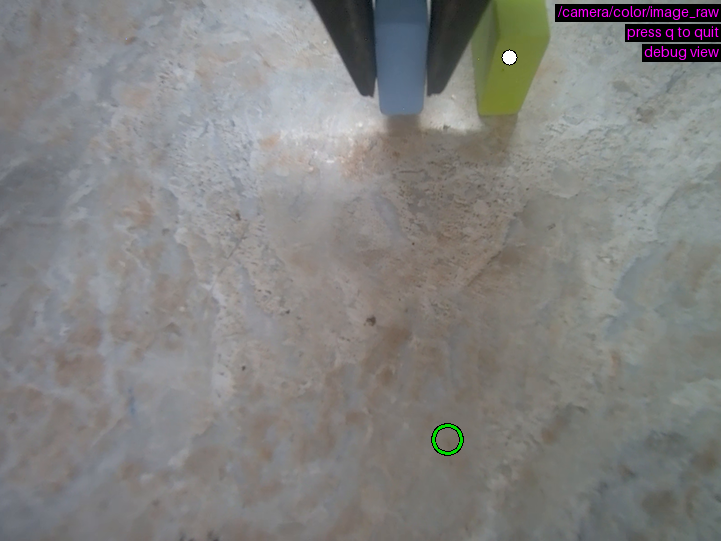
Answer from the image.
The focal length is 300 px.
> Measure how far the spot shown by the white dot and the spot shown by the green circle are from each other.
4.1 inches.
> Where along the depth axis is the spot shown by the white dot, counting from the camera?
3.2 inches.
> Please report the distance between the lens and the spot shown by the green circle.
3.4 inches.
